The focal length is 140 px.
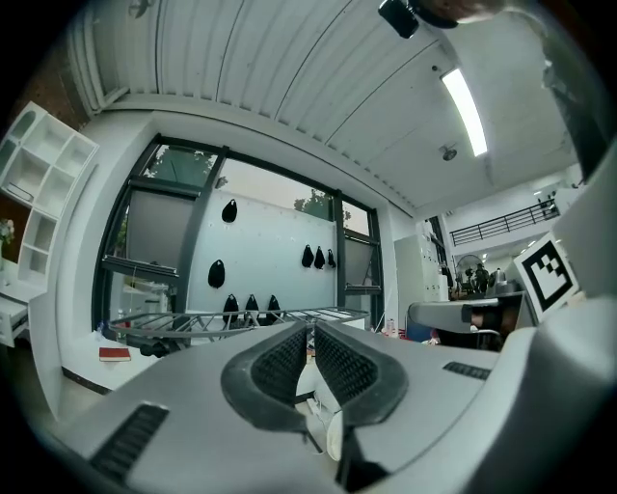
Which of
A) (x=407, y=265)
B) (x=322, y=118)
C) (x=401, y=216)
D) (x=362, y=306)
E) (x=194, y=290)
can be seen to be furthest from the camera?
(x=401, y=216)

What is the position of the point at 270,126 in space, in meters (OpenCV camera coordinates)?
(-0.451, -1.391, 1.343)

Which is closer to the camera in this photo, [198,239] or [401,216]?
[198,239]

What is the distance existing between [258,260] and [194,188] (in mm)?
968

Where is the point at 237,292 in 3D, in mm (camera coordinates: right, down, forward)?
(-677, 414, 1252)

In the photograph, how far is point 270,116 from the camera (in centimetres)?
130.2

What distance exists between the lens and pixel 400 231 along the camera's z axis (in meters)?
2.411

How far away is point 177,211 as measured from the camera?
3.635 ft

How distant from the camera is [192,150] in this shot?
4.051 ft

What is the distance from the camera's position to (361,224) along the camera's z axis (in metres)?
2.460

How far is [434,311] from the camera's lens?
12.5 cm

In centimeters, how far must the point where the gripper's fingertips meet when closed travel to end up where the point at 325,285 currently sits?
170.1

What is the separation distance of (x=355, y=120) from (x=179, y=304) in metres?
2.516

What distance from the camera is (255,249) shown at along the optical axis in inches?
56.25

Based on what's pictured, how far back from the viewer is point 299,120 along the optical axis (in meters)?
1.368

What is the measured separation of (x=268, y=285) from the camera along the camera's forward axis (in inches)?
55.75

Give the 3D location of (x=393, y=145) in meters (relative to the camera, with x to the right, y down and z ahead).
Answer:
(1.114, -1.379, 1.536)

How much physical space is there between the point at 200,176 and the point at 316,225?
150.0cm

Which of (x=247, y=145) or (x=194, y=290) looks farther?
(x=247, y=145)

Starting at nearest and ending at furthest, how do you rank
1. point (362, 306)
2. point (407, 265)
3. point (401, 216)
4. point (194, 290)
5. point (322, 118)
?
point (194, 290) < point (322, 118) < point (407, 265) < point (362, 306) < point (401, 216)

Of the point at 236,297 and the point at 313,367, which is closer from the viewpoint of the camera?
the point at 313,367

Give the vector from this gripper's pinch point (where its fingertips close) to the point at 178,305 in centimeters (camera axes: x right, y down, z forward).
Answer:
(-106.3, 40.3, 78.2)

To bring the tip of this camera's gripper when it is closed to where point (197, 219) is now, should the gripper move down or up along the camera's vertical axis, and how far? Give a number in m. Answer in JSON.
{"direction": "up", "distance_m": 0.318}

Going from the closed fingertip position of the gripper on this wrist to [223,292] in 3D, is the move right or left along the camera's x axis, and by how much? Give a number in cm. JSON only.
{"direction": "left", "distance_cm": 80.1}

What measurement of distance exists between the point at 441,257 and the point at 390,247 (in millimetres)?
4835

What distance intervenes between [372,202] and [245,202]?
81.29 inches

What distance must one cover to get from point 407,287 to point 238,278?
2.151 m
